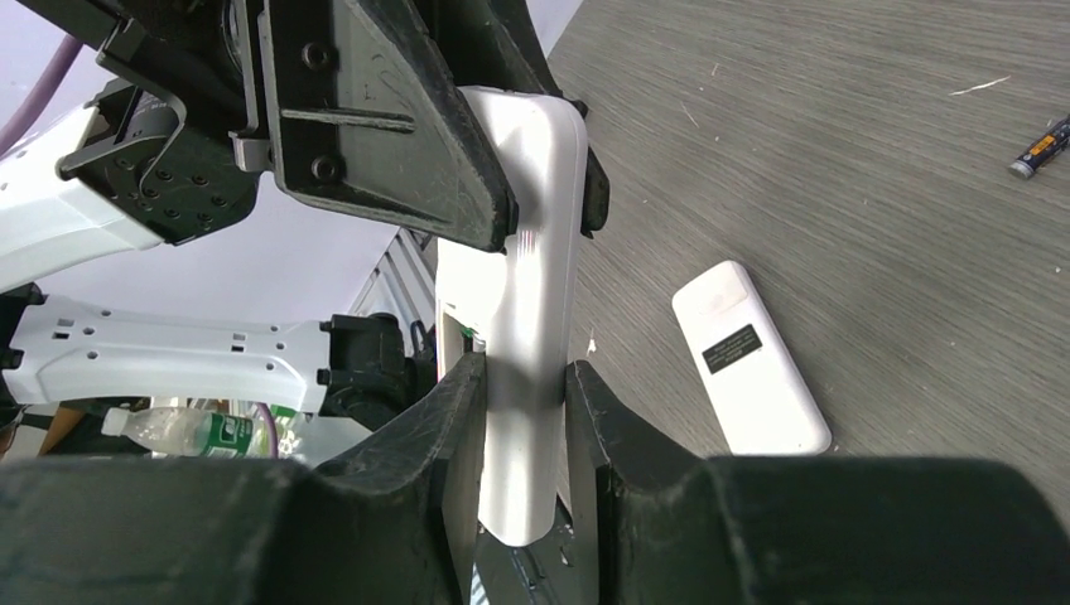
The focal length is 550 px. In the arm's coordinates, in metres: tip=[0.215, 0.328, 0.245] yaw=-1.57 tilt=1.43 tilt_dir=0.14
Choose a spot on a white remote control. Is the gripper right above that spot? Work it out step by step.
White remote control: at (767, 410)
Spot straight below the gripper: (526, 366)
Error right in the image ≈ -0.021 m, ignoring height (the point only appears right of the landing spot because of the viewpoint)
Error up in the image ≈ 0.038 m, ignoring height (the point only appears below the landing spot because of the viewpoint)
Image right, in the arm's axes = (cos(yaw), sin(yaw)) = (cos(-1.57), sin(-1.57)) = (0.001, -1.000)
Image up, in the arm's axes = (-sin(yaw), cos(yaw)) = (1.000, 0.001)
Move = error right × image right + error up × image up = -0.021 × (0.001, -1.000) + 0.038 × (1.000, 0.001) = (0.038, 0.021) m
Target = tip + move = (0.215, 0.328) + (0.038, 0.021) = (0.253, 0.349) m
Length of the move = √(0.038² + 0.021²) = 0.043 m
Lined up (within 0.02 m)? 0.043 ≥ 0.02, so no
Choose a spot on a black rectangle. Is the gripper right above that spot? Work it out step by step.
Black rectangle: at (741, 343)
Spot straight below the gripper: (526, 366)
Error right in the image ≈ -0.028 m, ignoring height (the point only appears right of the landing spot because of the viewpoint)
Error up in the image ≈ 0.081 m
Image right, in the arm's axes = (cos(yaw), sin(yaw)) = (cos(-1.57), sin(-1.57)) = (0.001, -1.000)
Image up, in the arm's axes = (-sin(yaw), cos(yaw)) = (1.000, 0.001)
Move = error right × image right + error up × image up = -0.028 × (0.001, -1.000) + 0.081 × (1.000, 0.001) = (0.081, 0.028) m
Target = tip + move = (0.215, 0.328) + (0.081, 0.028) = (0.296, 0.356) m
Length of the move = √(0.081² + 0.028²) = 0.086 m
Lined up (within 0.02 m)? 0.086 ≥ 0.02, so no
